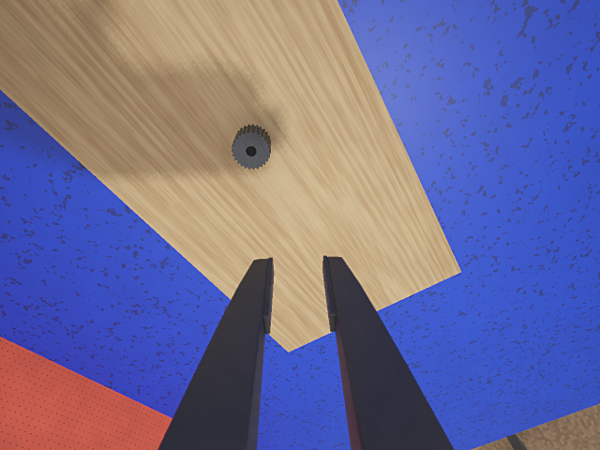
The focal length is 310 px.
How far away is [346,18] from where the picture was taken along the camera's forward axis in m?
0.19

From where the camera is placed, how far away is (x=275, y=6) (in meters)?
0.18

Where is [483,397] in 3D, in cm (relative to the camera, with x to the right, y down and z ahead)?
(26.4, 24.9, 44.3)

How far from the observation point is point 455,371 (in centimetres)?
40.3

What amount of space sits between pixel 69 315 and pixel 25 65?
231 mm

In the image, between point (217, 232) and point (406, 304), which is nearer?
point (217, 232)

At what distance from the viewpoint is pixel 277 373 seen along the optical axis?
0.38m

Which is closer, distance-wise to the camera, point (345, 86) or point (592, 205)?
point (345, 86)

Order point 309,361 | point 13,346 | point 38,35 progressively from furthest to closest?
point 13,346 > point 309,361 > point 38,35

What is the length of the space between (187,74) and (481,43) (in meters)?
0.20

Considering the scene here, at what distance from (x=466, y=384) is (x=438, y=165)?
0.34m

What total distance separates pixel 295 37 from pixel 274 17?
0.02m

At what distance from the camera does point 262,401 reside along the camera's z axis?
1.350 feet

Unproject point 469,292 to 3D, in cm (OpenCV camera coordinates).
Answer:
(18.0, 7.1, 32.7)

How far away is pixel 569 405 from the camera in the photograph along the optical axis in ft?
1.54

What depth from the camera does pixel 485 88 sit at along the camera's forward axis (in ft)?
0.72

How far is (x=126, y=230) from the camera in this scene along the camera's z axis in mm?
261

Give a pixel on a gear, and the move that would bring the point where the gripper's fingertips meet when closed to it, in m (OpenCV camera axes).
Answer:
(251, 140), offset (-0.031, -0.073, 0.073)
